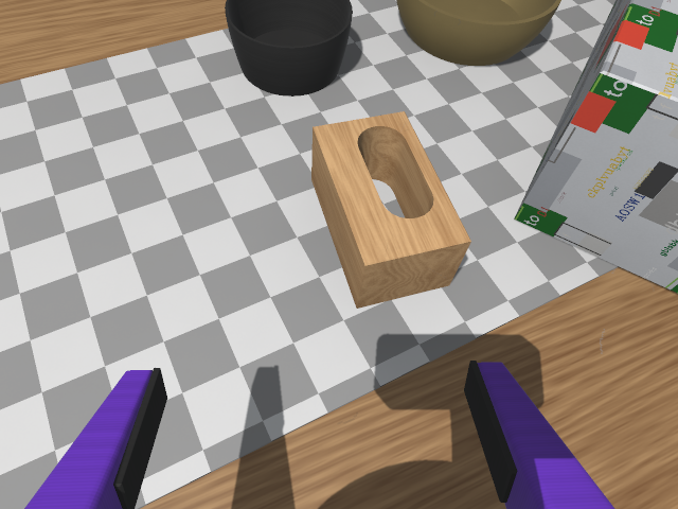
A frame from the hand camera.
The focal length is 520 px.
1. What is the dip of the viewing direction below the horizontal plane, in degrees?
58
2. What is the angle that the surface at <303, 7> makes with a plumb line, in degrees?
9
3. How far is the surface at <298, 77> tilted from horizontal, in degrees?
81
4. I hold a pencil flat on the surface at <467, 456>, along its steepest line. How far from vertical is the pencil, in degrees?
90
